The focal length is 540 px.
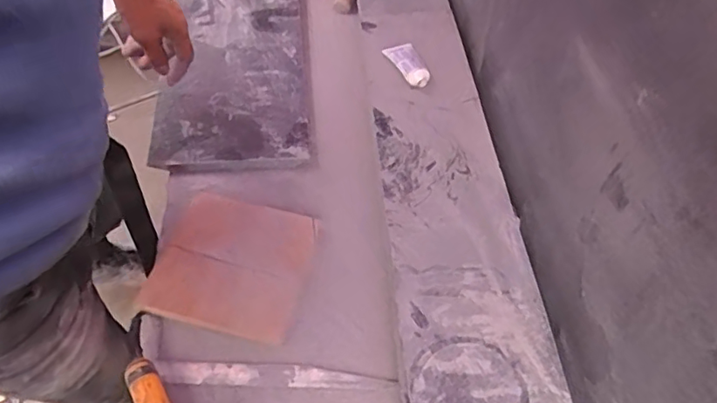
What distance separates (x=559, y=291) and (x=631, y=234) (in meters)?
0.16

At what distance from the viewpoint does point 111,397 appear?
735 mm

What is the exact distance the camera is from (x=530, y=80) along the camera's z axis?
2.041 feet

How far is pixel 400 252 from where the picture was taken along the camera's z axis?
0.59m

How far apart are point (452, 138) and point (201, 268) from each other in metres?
0.35

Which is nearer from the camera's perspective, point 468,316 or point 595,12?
point 595,12

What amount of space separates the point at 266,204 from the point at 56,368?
1.017ft

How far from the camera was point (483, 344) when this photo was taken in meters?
0.53

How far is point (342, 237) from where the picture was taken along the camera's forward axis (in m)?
0.70

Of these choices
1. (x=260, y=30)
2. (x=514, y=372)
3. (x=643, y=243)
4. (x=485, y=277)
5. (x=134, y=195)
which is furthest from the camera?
(x=260, y=30)

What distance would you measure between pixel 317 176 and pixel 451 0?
0.39m

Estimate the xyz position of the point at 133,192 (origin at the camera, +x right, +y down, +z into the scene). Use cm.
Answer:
(-28.0, -1.1, 67.7)

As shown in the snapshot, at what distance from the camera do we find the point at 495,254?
1.930ft

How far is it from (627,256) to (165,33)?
56.5 cm

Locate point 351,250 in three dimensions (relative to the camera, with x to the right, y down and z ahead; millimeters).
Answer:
(-8, 62, 684)

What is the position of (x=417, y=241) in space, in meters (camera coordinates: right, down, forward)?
(0.065, 0.044, 0.603)

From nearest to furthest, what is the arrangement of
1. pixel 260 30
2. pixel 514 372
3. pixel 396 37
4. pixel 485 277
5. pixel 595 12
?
1. pixel 595 12
2. pixel 514 372
3. pixel 485 277
4. pixel 396 37
5. pixel 260 30

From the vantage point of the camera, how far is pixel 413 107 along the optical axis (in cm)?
72.7

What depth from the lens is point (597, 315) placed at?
1.619 ft

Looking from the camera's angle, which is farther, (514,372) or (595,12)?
(514,372)

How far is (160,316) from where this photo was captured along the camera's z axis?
0.62m

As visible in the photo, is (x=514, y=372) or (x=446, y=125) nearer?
(x=514, y=372)

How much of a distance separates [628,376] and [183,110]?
0.67 metres
